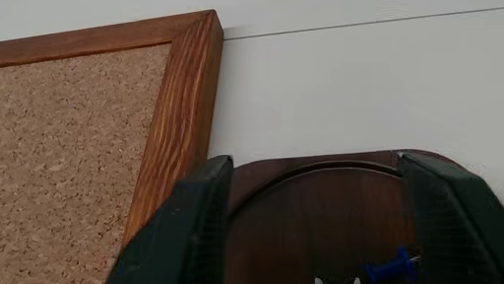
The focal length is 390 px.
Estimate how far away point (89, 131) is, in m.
0.158
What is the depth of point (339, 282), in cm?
11.2
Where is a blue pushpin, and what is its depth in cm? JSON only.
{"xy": [403, 265], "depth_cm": 10.6}
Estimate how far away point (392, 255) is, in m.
0.112
